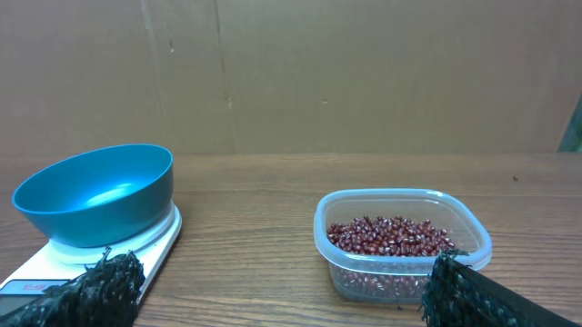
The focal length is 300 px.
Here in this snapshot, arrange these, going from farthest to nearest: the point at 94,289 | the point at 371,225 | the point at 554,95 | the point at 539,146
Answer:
the point at 539,146 → the point at 554,95 → the point at 371,225 → the point at 94,289

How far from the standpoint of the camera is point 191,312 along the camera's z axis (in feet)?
0.955

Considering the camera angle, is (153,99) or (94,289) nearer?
(94,289)

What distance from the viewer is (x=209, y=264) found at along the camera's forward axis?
350mm

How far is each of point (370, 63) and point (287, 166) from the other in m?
0.246

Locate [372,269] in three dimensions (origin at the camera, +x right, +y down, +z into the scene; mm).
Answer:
(70, 90, 247)

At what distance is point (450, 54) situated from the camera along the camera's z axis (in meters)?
0.520

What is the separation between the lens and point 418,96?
55.8 cm

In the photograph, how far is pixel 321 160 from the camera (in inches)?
23.40

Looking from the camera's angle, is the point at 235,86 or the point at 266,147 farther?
the point at 266,147

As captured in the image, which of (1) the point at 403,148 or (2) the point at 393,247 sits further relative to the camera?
(1) the point at 403,148

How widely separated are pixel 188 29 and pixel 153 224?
37.5 cm

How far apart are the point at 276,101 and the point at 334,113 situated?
116 millimetres

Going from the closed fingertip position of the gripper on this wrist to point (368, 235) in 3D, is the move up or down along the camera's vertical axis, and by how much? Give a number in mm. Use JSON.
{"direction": "down", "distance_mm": 43}

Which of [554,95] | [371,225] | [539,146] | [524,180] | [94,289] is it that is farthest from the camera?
[539,146]

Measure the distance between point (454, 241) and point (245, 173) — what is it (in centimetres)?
36.5

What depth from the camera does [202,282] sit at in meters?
0.325

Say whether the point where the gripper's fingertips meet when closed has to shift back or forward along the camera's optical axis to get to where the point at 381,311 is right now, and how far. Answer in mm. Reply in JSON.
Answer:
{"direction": "forward", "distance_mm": 188}

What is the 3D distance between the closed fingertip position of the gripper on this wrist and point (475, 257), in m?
0.220

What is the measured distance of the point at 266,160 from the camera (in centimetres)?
60.7

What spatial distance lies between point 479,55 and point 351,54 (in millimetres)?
224

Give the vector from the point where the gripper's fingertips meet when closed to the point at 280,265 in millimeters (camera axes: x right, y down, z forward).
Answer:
(-9, 86, 248)

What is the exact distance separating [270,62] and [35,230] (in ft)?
1.514

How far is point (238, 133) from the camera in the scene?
2.053ft

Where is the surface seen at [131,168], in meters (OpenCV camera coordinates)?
(-0.230, 0.010, 0.430)

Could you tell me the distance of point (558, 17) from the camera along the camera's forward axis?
1.574 feet

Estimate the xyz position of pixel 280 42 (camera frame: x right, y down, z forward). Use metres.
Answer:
(-0.015, -0.219, 0.540)
